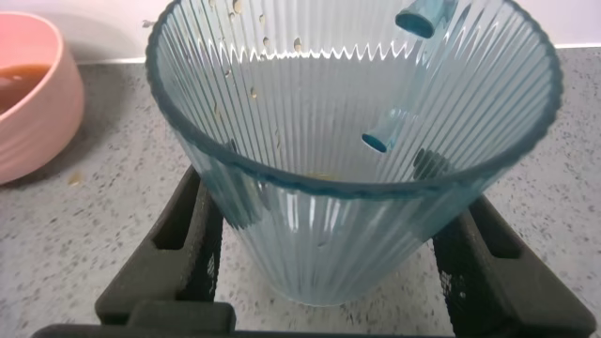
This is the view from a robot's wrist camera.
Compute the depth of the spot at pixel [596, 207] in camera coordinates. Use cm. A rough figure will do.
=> 22 centimeters
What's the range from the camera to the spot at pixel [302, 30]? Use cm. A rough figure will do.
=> 12 centimeters
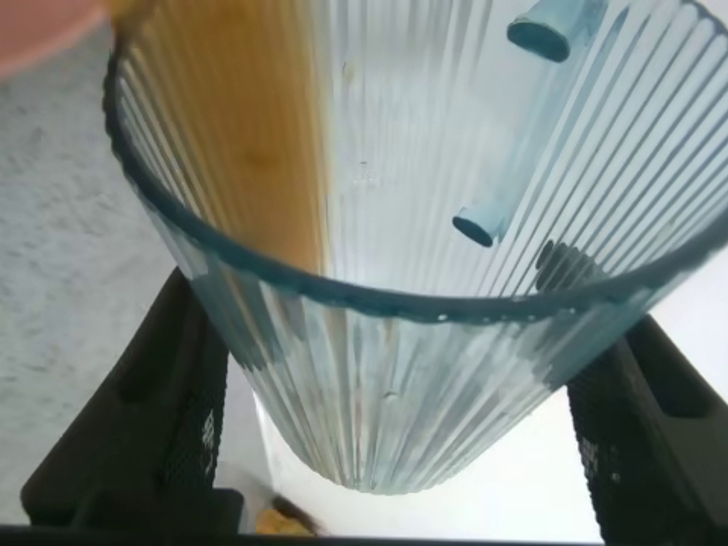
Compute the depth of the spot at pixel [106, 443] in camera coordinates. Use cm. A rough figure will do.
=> 7 centimeters
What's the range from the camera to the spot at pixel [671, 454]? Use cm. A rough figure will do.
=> 7 centimeters
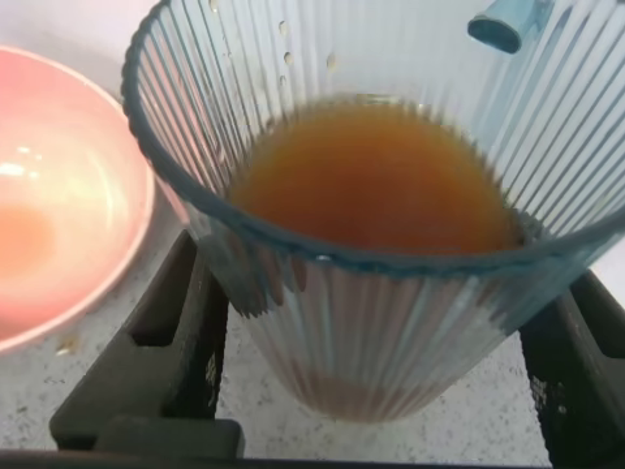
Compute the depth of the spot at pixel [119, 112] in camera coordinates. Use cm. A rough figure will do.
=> 22 centimeters
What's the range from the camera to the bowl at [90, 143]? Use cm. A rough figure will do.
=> 23 centimeters
